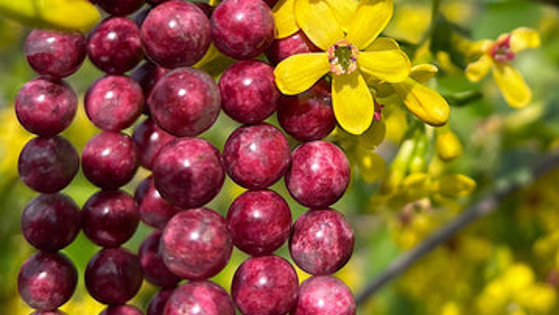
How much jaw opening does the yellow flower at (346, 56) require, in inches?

About 0.5 inches

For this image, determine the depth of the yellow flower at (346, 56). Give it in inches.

About 5.1 inches

